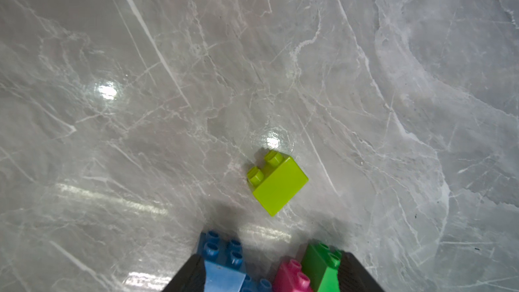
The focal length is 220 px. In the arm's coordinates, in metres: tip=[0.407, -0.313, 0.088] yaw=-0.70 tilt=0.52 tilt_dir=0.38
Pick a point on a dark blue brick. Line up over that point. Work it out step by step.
Dark blue brick: at (224, 253)
Spot straight below the gripper: (248, 211)
Error right in the image ~ -0.019 m
Error up in the image ~ -0.020 m
Image right, in the arm's axes = (cos(yaw), sin(yaw)) = (cos(-0.70), sin(-0.70)) = (0.765, -0.644)
Image up, in the arm's axes = (-sin(yaw), cos(yaw)) = (0.644, 0.765)
Move = error right * image right + error up * image up = -0.019 * (0.765, -0.644) + (-0.020) * (0.644, 0.765) = (-0.027, -0.003) m
Goal = tip + move = (0.407, -0.313) + (-0.027, -0.003) = (0.380, -0.316) m
Length of the move = sqrt((-0.027)**2 + (-0.003)**2) = 0.027 m
Already lined up (within 0.02 m)? 0.027 >= 0.02, so no
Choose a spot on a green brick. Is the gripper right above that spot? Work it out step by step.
Green brick: at (323, 271)
Spot straight below the gripper: (248, 211)
Error right in the image ~ 0.045 m
Error up in the image ~ -0.033 m
Image right, in the arm's axes = (cos(yaw), sin(yaw)) = (cos(-0.70), sin(-0.70)) = (0.765, -0.644)
Image up, in the arm's axes = (-sin(yaw), cos(yaw)) = (0.644, 0.765)
Move = error right * image right + error up * image up = 0.045 * (0.765, -0.644) + (-0.033) * (0.644, 0.765) = (0.013, -0.054) m
Goal = tip + move = (0.407, -0.313) + (0.013, -0.054) = (0.420, -0.367) m
Length of the move = sqrt(0.013**2 + (-0.054)**2) = 0.056 m
Lined up (within 0.02 m)? 0.056 >= 0.02, so no
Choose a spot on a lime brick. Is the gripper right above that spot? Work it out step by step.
Lime brick: at (278, 184)
Spot straight below the gripper: (248, 211)
Error right in the image ~ 0.013 m
Error up in the image ~ 0.024 m
Image right, in the arm's axes = (cos(yaw), sin(yaw)) = (cos(-0.70), sin(-0.70)) = (0.765, -0.644)
Image up, in the arm's axes = (-sin(yaw), cos(yaw)) = (0.644, 0.765)
Move = error right * image right + error up * image up = 0.013 * (0.765, -0.644) + 0.024 * (0.644, 0.765) = (0.025, 0.010) m
Goal = tip + move = (0.407, -0.313) + (0.025, 0.010) = (0.432, -0.303) m
Length of the move = sqrt(0.025**2 + 0.010**2) = 0.027 m
Lined up (within 0.02 m)? 0.027 >= 0.02, so no
